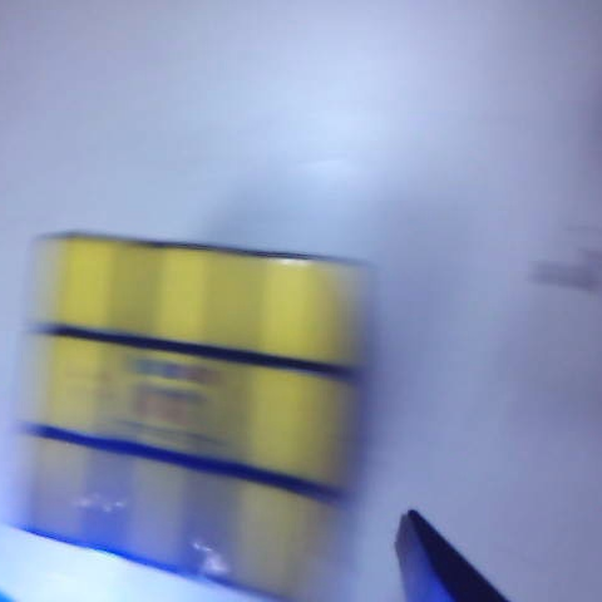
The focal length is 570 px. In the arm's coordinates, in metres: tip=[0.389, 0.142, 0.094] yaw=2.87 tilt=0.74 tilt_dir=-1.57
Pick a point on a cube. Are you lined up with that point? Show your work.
Cube: pixel (190, 415)
Going straight down, the gripper lands at: (191, 514)
Error right in the image: about -0.001 m
Error up in the image: about 0.017 m
Image right, in the arm's axes = (cos(yaw), sin(yaw)) = (cos(2.87), sin(2.87)) = (-0.963, 0.268)
Image up, in the arm's axes = (-sin(yaw), cos(yaw)) = (-0.268, -0.963)
Move = error right * image right + error up * image up = -0.001 * (-0.963, 0.268) + 0.017 * (-0.268, -0.963) = (-0.004, -0.017) m
Goal = tip + move = (0.389, 0.142) + (-0.004, -0.017) = (0.385, 0.125) m
Length of the move = sqrt((-0.004)^2 + (-0.017)^2) = 0.017 m
Lined up (within 0.02 m)? 0.017 < 0.02, so yes
